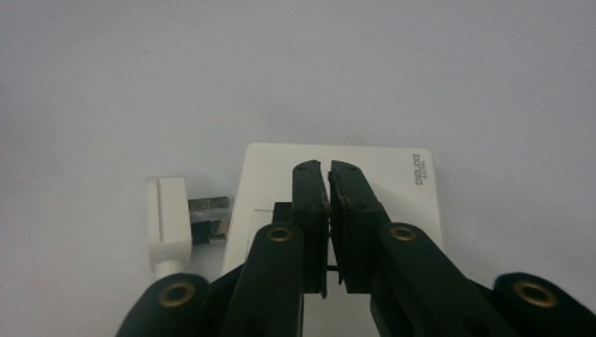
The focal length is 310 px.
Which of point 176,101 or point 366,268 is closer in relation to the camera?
point 366,268

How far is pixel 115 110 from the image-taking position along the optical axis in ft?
0.632

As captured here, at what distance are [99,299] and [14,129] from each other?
132 millimetres

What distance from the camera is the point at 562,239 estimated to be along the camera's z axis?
5.36 inches

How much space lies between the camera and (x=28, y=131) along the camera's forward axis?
0.190 m

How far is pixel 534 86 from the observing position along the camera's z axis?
6.88 inches

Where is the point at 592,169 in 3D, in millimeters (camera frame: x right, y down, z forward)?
(145, 1, 150)

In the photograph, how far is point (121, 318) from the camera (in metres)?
0.136

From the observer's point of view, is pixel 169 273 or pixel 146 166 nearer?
pixel 169 273

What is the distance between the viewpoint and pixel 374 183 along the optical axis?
12.9 centimetres

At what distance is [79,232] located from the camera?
0.513 ft

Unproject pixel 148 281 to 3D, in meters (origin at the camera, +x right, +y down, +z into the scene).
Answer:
(-0.070, 0.053, 0.143)

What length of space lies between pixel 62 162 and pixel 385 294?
0.639 feet

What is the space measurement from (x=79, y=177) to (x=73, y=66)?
0.311 ft

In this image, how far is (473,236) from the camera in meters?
0.140

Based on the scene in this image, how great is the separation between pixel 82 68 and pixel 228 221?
17.1 cm

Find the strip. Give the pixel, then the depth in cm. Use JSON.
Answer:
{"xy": [394, 174], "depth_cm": 13.0}
